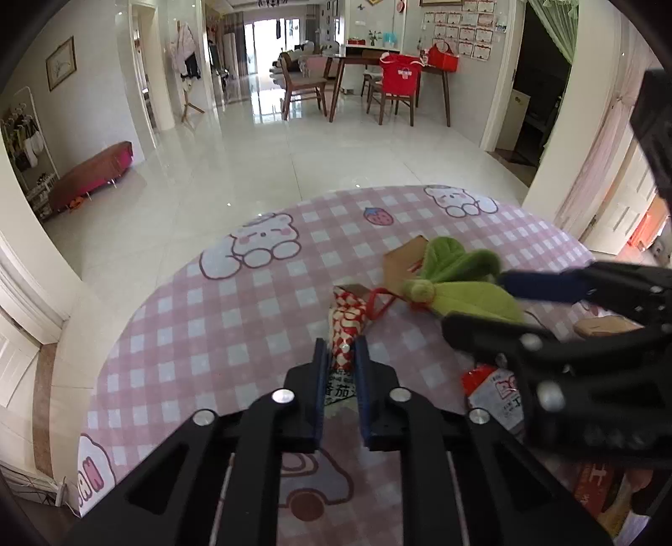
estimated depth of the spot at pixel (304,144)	1.87 m
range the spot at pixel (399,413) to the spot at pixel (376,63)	2.79 m
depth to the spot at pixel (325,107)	2.27 m
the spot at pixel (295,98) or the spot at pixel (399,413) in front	the spot at pixel (399,413)
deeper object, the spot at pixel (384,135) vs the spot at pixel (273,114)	the spot at pixel (273,114)
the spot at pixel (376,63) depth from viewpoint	1.83 m
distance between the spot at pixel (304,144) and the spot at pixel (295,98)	1.10 m
